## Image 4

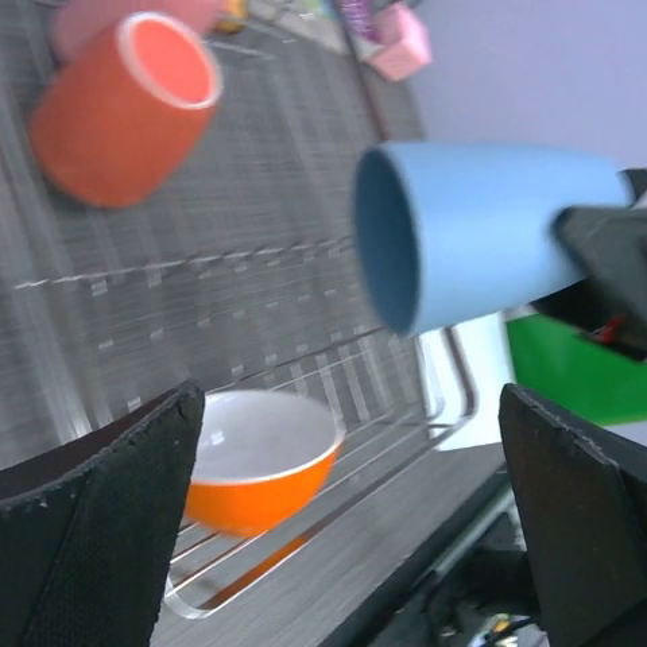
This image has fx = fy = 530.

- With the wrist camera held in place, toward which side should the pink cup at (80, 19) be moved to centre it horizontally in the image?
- Right.
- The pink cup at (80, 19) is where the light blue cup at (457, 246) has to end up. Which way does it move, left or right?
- Left.
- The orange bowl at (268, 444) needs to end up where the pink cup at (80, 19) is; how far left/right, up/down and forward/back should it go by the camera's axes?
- Left by 12.1 cm / up by 27.0 cm / back by 0.2 cm.
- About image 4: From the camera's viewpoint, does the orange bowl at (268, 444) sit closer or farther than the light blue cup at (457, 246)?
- Farther.
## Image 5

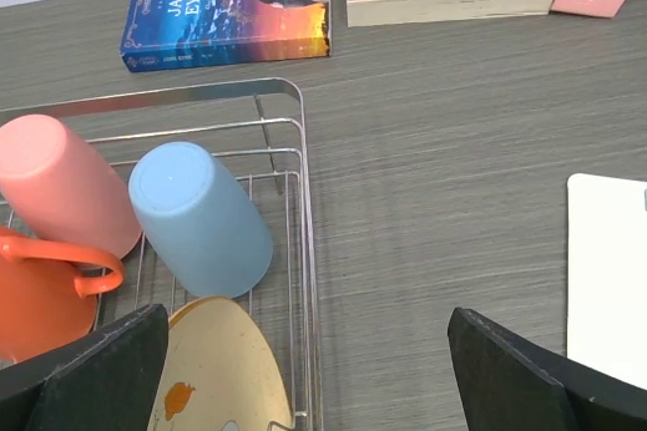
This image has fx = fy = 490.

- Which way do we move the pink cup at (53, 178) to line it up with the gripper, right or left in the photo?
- Right.
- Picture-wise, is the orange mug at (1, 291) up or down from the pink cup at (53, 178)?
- Down.
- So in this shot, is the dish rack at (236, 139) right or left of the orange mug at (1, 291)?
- Right.
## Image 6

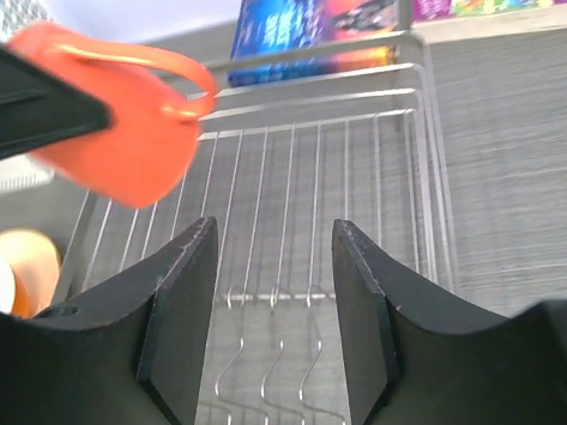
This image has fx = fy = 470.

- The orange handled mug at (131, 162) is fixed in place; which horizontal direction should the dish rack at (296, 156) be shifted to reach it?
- Left.
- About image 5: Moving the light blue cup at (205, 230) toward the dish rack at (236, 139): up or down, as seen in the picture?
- Up.
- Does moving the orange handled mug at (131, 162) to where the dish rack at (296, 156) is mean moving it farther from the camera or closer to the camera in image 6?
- Farther.
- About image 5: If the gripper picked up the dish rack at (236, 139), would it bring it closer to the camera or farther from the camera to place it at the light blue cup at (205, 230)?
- Closer.
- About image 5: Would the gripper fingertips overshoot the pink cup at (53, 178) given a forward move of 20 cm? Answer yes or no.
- Yes.
